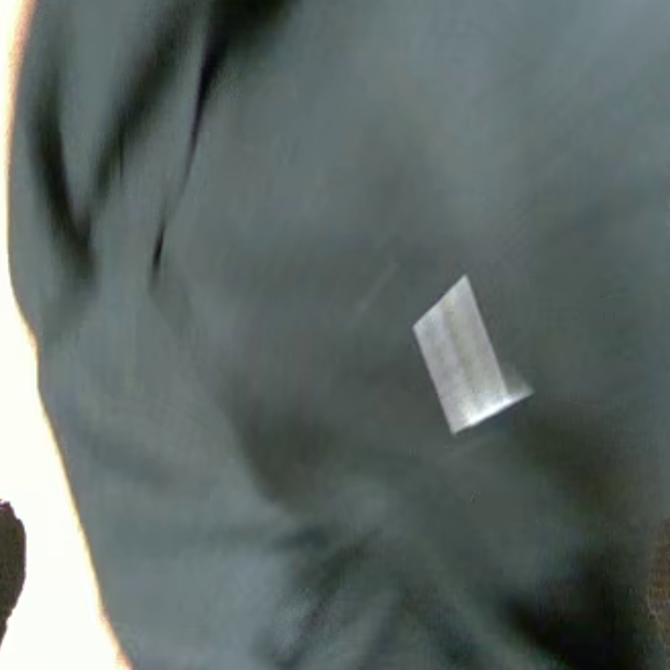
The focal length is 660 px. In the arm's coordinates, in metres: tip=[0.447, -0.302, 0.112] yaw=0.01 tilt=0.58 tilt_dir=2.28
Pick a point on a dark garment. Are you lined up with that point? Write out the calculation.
Dark garment: at (343, 121)
Going straight down, the gripper lands at: (484, 408)
Gap right in the picture ~ -0.045 m
Gap up in the picture ~ 0.089 m
Picture right, in the arm's axes = (cos(yaw), sin(yaw)) = (cos(0.01), sin(0.01)) = (1.000, 0.010)
Picture up, in the arm's axes = (-sin(yaw), cos(yaw)) = (-0.010, 1.000)
Move = gap right * picture right + gap up * picture up = -0.045 * (1.000, 0.010) + 0.089 * (-0.010, 1.000) = (-0.046, 0.089) m
New position = tip + move = (0.447, -0.302) + (-0.046, 0.089) = (0.401, -0.213) m
Length of the move = sqrt((-0.046)**2 + 0.089**2) = 0.100 m
Lined up (within 0.02 m)? 0.100 >= 0.02, so no
